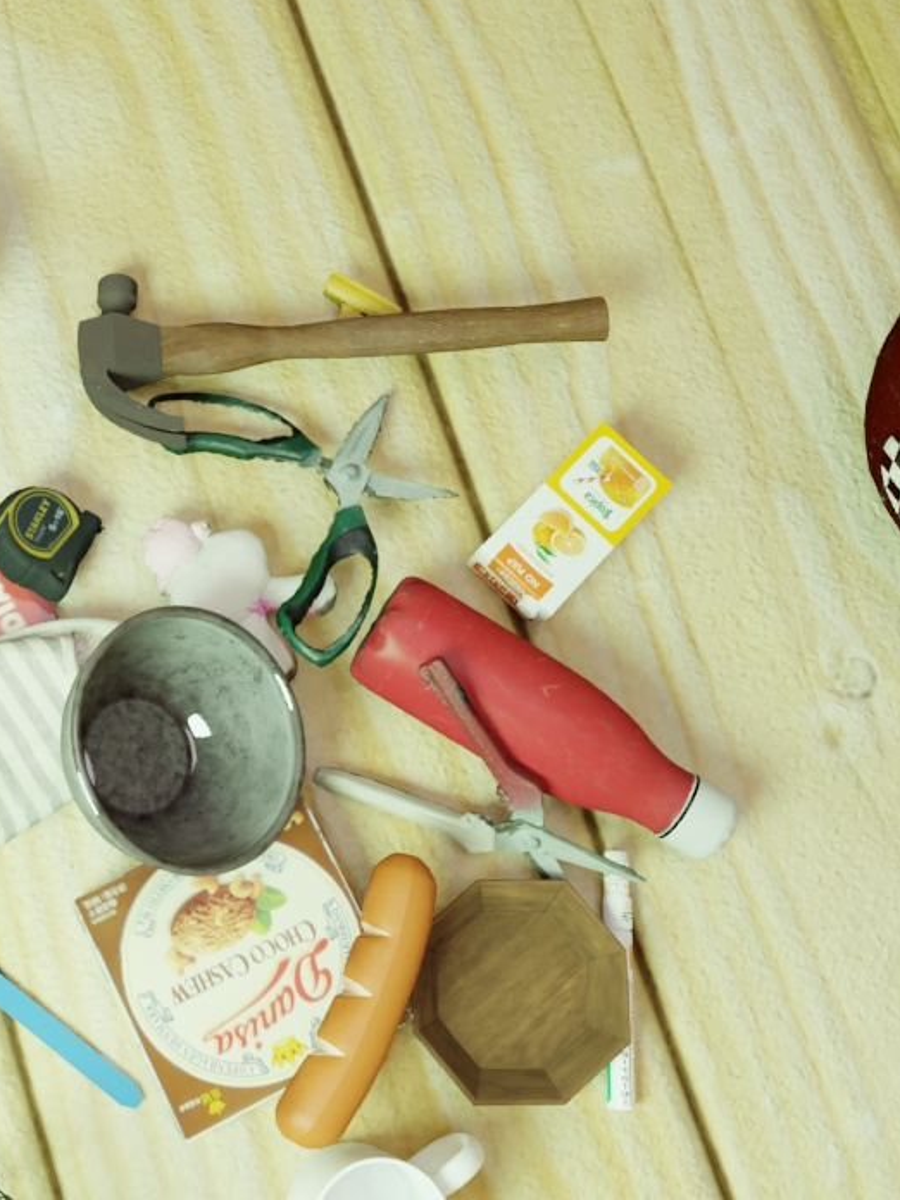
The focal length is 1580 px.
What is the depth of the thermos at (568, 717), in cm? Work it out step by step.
Edges: (374, 622), (730, 835)
Physical span parallel to the image plane ~ 24.2 cm
Span in pixels = sqrt((730 - 374)**2 + (835 - 622)**2) = 415 px
Distance from the camera = focal length * physical span / span in pixels = 1580 * 24.2 / 415 = 92.1 cm
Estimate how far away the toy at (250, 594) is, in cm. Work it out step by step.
Edges: (157, 519), (320, 616)
Physical span parallel to the image plane ~ 11.3 cm
Span in pixels = sqrt((320 - 157)**2 + (616 - 519)**2) = 190 px
Distance from the camera = focal length * physical span / span in pixels = 1580 * 11.3 / 190 = 94.0 cm
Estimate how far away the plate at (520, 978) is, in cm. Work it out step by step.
Edges: (520, 880), (520, 1104)
Physical span parallel to the image plane ~ 12.8 cm
Span in pixels = 1104 - 880 = 224 px
Distance from the camera = focal length * physical span / span in pixels = 1580 * 12.8 / 224 = 90.3 cm
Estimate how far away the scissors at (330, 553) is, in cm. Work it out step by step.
Edges: (179, 391), (331, 663)
Physical span parallel to the image plane ~ 18.7 cm
Span in pixels = sqrt((331 - 179)**2 + (663 - 391)**2) = 312 px
Distance from the camera = focal length * physical span / span in pixels = 1580 * 18.7 / 312 = 94.7 cm
